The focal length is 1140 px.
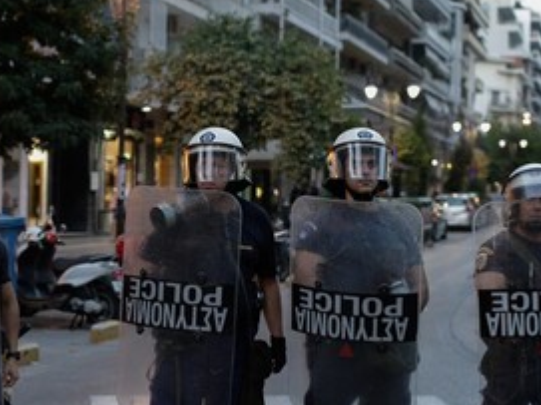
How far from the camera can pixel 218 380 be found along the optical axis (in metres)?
5.21

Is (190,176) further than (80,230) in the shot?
No

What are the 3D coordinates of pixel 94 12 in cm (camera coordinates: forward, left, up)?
(2026, 313, 338)

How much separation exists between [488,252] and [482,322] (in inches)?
13.1

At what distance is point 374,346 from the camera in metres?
5.12

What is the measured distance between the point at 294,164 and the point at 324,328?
26.0m

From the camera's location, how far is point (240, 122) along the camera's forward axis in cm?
3061

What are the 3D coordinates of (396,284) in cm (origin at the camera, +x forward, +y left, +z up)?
(511, -56, -36)

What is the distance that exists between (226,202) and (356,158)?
0.64 metres

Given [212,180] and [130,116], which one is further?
[130,116]

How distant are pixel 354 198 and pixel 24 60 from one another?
1540 centimetres

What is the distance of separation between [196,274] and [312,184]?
33.9 meters

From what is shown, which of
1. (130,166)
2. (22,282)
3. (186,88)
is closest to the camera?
(22,282)

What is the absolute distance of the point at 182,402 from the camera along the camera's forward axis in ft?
17.1

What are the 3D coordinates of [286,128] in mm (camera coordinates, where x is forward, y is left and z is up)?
(30456, -413, 1956)

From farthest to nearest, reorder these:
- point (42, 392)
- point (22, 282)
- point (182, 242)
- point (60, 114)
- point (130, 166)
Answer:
point (130, 166) > point (60, 114) > point (22, 282) > point (42, 392) > point (182, 242)

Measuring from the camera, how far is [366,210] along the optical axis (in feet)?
16.8

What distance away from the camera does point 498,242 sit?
5494 mm

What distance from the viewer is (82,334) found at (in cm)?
1400

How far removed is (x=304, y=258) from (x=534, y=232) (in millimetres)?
1127

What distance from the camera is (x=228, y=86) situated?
29.3 meters

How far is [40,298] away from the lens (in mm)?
14123

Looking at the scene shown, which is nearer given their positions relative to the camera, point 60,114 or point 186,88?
point 60,114
